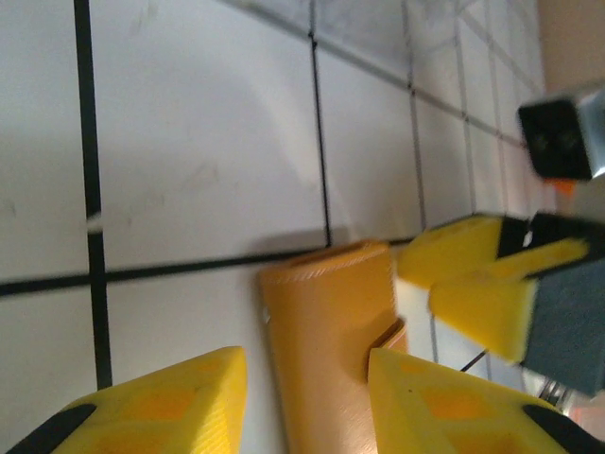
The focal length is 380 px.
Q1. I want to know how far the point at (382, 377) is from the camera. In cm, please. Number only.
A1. 8.0

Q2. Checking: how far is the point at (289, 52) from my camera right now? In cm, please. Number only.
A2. 16.3

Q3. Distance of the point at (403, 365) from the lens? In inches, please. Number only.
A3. 3.1

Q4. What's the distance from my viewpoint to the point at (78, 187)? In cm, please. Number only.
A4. 9.9

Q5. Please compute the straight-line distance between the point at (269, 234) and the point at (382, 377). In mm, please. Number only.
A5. 79

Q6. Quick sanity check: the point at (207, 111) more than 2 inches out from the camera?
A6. Yes.

